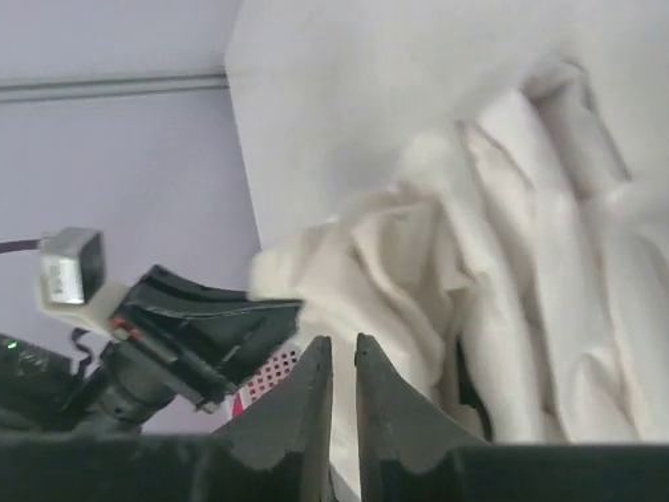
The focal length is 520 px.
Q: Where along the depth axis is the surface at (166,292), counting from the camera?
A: I'd estimate 36.4 centimeters.
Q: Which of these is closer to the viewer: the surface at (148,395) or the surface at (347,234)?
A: the surface at (347,234)
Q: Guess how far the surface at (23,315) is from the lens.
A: Somewhere near 80.7 centimeters.
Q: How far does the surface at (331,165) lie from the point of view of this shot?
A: Depth: 51.9 centimeters.
